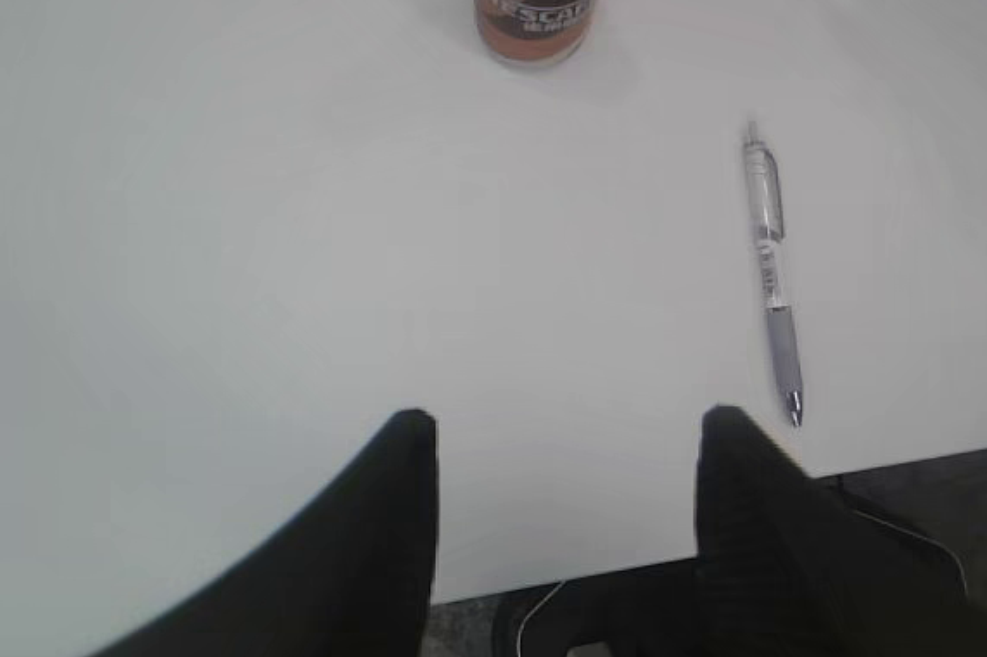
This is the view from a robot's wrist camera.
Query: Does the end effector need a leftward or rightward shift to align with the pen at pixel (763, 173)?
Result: right
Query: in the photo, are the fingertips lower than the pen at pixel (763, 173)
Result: yes
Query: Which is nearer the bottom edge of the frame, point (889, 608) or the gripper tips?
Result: point (889, 608)
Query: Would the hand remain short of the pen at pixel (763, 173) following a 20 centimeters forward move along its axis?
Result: yes
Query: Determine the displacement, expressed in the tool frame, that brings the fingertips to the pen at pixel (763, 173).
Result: 9.8 centimeters to the right, 4.5 centimeters down and 30.3 centimeters forward
